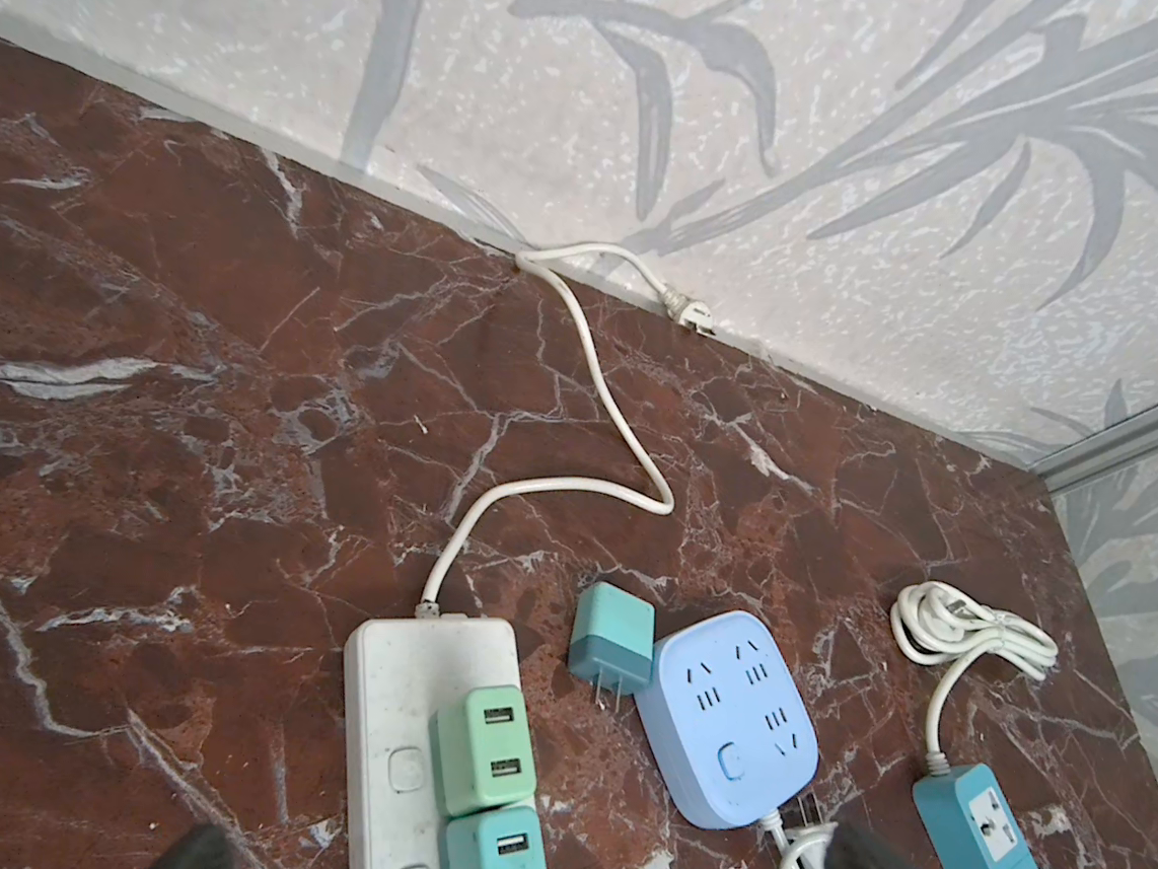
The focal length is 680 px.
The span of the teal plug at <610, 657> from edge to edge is 46 millimetres.
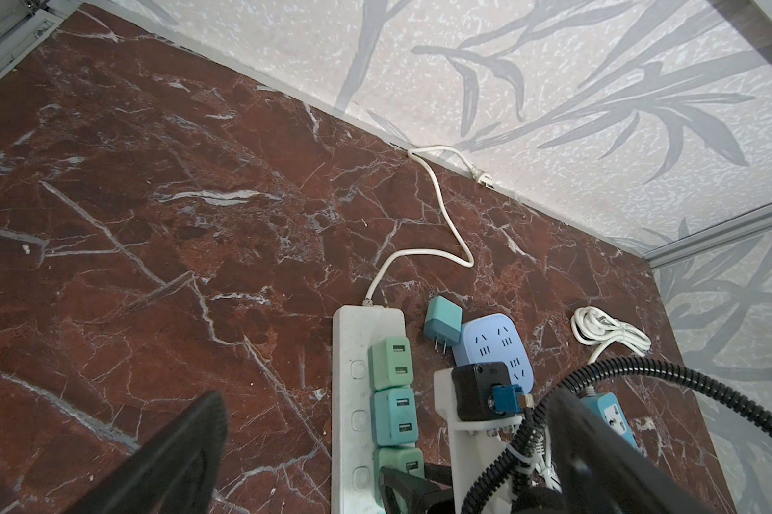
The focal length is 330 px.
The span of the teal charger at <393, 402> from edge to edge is 39 millimetres.
